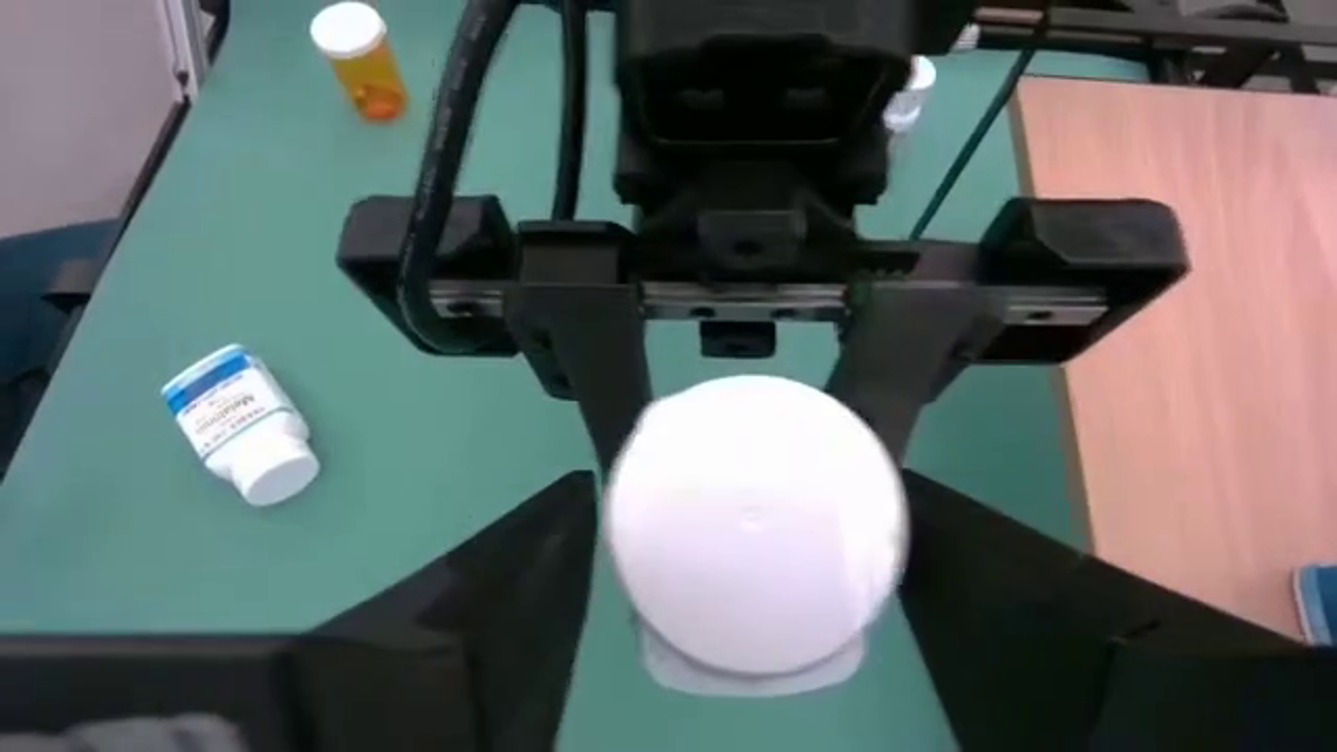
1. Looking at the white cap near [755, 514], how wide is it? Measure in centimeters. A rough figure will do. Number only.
4
